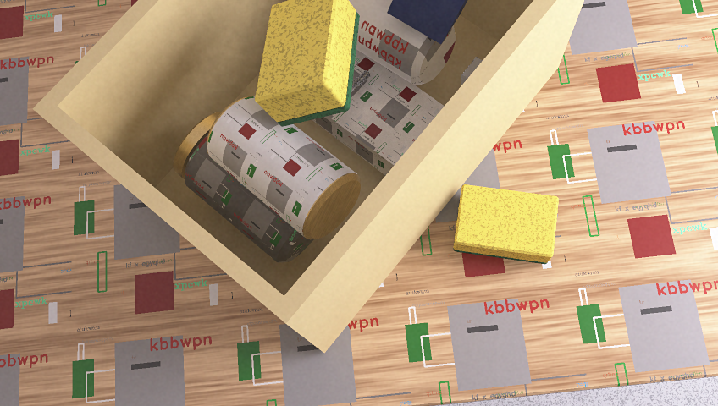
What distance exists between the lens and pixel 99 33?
849mm

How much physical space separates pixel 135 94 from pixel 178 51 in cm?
5.3

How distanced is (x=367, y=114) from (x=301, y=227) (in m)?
0.19

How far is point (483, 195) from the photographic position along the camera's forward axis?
0.73 metres

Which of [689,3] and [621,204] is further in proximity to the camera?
[689,3]

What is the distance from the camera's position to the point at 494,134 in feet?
2.39

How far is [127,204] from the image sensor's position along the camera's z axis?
31.08 inches

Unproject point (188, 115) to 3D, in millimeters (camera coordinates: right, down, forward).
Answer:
(-169, -87, 752)

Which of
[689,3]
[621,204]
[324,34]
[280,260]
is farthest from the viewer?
[689,3]

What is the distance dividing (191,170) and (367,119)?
0.18 meters

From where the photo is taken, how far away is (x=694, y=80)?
780 mm

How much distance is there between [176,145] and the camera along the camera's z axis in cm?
77.0

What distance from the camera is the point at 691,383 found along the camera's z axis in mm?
1395

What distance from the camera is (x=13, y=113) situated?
829 millimetres

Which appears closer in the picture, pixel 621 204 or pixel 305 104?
pixel 305 104

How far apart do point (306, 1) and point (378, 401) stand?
36.9 centimetres

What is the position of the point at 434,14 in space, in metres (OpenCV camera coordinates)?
(0.066, -0.164, 0.662)
